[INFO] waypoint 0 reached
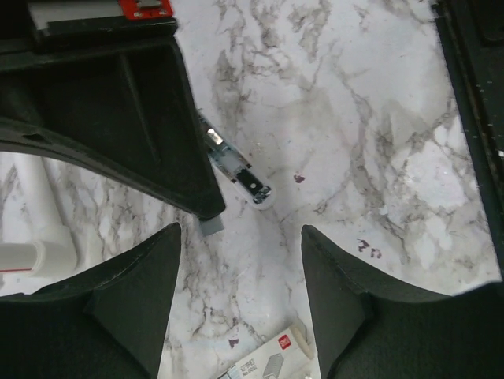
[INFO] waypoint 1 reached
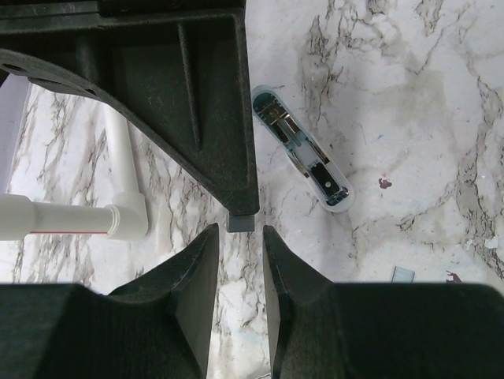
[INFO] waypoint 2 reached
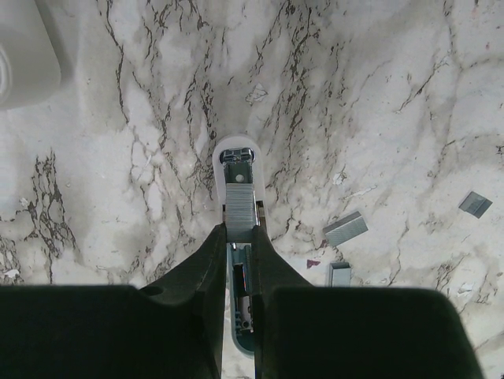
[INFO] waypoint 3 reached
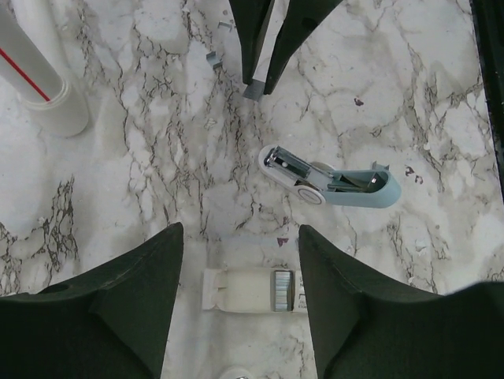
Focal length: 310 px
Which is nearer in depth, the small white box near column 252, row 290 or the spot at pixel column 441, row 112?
the small white box near column 252, row 290
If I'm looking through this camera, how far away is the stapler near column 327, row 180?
about 24.4 cm
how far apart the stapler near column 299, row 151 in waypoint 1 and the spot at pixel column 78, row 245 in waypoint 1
about 31.4 cm
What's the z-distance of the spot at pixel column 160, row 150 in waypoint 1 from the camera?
about 35.1 cm
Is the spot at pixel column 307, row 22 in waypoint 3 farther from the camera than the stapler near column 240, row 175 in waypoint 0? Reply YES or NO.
NO
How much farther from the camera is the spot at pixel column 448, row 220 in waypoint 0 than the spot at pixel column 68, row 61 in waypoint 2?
9.1 cm
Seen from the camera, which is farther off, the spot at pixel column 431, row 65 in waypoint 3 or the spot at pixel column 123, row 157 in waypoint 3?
the spot at pixel column 431, row 65 in waypoint 3
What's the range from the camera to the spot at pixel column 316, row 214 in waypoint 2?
about 19.4 cm
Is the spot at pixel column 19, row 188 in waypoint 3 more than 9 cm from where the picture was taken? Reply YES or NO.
YES
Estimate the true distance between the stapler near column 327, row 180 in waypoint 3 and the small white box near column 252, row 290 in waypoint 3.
about 10.2 cm
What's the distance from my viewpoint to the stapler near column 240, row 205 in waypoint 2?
about 13.9 cm
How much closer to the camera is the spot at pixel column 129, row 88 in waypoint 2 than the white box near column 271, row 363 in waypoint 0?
7.2 cm
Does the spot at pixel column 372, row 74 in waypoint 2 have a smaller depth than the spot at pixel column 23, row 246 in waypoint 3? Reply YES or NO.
YES
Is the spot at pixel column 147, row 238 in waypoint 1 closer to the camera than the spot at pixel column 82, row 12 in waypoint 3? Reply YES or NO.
NO
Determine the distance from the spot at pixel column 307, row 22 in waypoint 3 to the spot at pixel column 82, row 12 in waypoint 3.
about 23.6 cm
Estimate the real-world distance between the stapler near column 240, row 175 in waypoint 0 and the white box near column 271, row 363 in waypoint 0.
about 15.4 cm
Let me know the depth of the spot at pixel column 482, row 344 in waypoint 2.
about 25.2 cm
